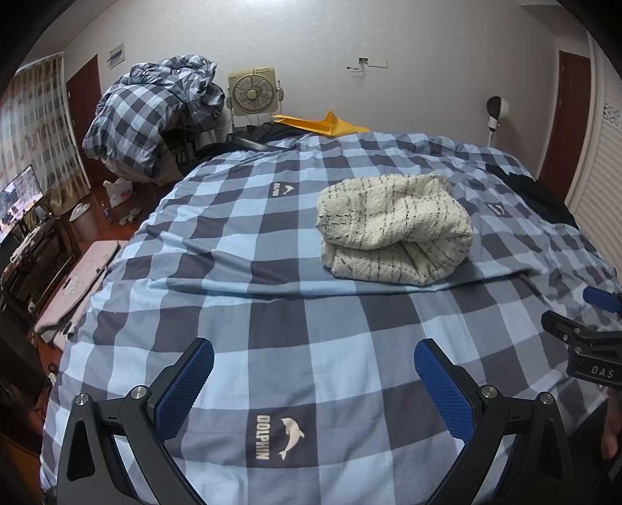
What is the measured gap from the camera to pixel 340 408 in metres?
0.235

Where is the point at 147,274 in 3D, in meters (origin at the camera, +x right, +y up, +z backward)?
(-0.330, -0.010, -0.391)

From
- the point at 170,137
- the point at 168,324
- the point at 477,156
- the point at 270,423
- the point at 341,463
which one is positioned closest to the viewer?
the point at 341,463

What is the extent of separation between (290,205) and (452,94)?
215.1cm

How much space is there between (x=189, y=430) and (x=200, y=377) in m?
0.211

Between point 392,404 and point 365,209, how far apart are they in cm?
27.7

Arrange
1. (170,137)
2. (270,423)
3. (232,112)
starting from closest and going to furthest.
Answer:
(270,423), (170,137), (232,112)

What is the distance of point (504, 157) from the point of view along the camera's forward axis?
81.4 centimetres

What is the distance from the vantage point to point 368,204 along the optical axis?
358 mm

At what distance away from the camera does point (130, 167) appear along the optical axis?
1.006 m

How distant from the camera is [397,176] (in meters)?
0.358

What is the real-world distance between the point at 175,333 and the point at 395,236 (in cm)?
35.1

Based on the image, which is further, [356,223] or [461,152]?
[461,152]

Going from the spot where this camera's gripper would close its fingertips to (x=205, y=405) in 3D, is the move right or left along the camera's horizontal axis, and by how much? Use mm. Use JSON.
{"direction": "left", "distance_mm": 131}

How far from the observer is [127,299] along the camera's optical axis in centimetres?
34.6

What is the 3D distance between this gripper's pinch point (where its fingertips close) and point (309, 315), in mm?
195

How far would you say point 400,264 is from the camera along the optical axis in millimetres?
346

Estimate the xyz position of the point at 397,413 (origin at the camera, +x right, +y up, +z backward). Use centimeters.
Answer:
(9.3, -16.2, -22.5)

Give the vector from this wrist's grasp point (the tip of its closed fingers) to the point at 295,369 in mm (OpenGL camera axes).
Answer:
(-23, -84, -139)

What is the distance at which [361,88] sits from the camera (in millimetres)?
1569

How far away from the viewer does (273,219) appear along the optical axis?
50.0 centimetres

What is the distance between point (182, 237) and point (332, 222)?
1.090 feet

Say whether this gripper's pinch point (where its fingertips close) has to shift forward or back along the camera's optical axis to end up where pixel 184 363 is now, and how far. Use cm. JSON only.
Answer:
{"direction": "back", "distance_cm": 4.9}

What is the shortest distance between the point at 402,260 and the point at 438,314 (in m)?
0.098

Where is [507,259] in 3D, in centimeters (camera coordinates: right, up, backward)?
(40.8, 2.2, -38.9)

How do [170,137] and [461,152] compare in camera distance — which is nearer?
[461,152]

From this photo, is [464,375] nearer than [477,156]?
Yes
